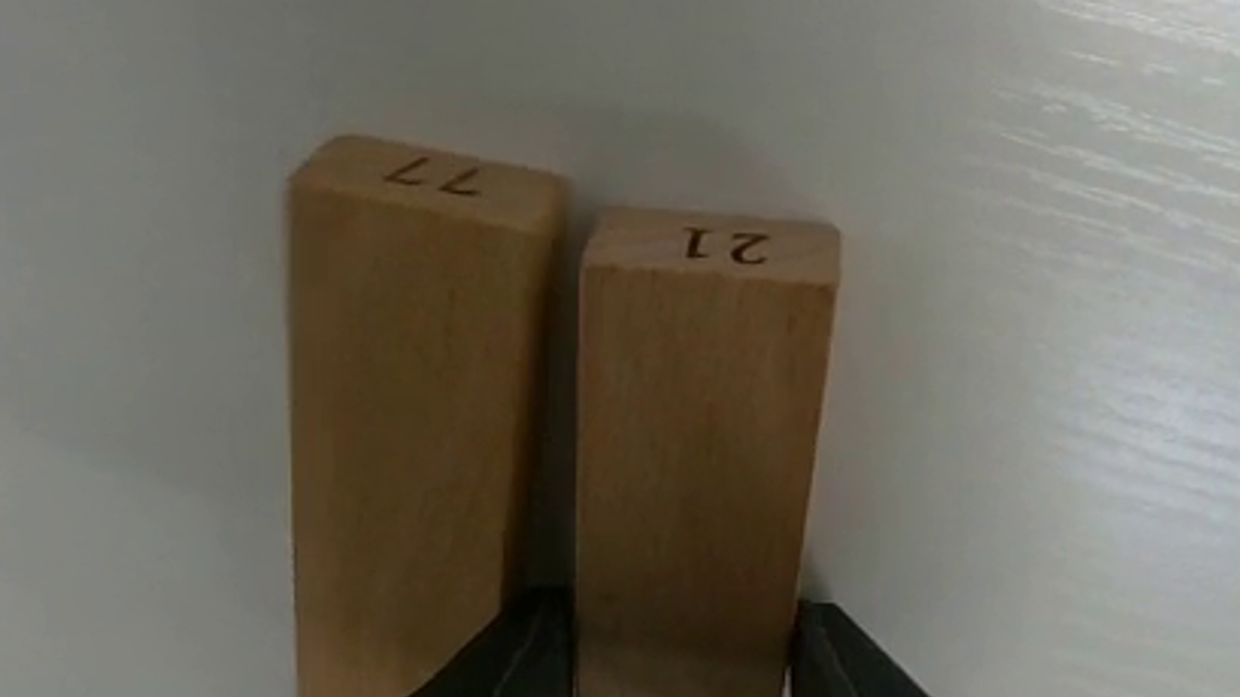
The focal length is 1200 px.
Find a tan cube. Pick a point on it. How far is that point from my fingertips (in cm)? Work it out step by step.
Where the fingertips would meet: at (672, 621), depth ≈ 14.9 cm
Tan cube: at (419, 250), depth ≈ 10.9 cm
Ahead = object depth - fingertip depth = 10.9 - 14.9 = -4.0 cm
Right of the fingertips ≈ -2.2 cm
Down from the fingertips ≈ -4.0 cm
Distance = √(ahead² + right² + down²) = √((-4.0)² + (-2.2)² + (-4.0)²) = 6.1 cm
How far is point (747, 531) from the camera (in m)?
0.124
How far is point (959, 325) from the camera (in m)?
0.124
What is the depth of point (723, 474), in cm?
12.0
